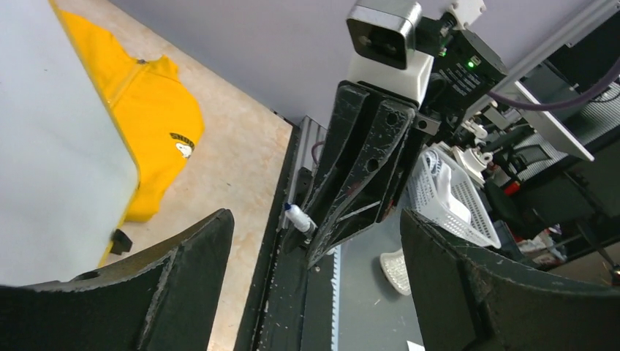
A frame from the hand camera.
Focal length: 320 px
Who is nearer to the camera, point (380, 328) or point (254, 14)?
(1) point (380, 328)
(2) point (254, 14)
1

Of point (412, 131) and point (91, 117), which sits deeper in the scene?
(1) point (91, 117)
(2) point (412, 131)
1

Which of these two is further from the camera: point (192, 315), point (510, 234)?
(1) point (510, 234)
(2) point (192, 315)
1

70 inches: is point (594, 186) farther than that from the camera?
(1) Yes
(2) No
1

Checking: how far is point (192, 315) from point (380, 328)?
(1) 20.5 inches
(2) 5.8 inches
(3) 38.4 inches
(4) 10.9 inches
1

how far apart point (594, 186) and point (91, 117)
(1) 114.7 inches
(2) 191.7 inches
2

